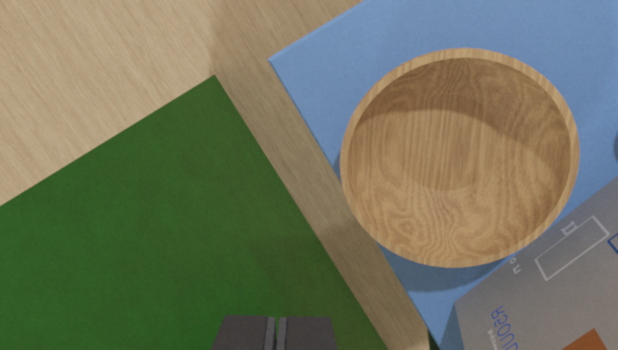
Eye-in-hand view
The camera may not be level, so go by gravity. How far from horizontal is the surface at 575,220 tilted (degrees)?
90

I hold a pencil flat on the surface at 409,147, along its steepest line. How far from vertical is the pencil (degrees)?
90

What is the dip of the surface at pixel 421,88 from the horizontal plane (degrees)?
36

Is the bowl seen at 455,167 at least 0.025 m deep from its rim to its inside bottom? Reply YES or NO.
YES

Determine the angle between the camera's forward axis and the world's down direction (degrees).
23

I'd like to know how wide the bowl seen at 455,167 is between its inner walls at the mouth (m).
0.133

